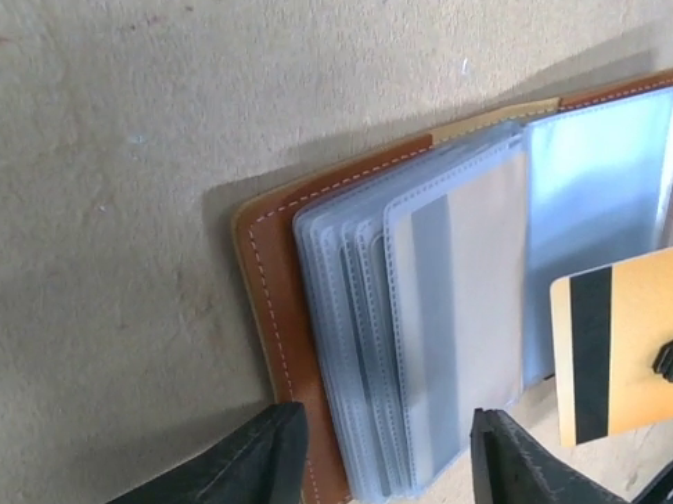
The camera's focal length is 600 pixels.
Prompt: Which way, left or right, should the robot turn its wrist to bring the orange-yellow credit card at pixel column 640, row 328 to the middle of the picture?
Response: Right.

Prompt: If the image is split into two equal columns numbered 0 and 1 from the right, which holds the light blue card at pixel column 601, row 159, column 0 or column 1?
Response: Column 0.

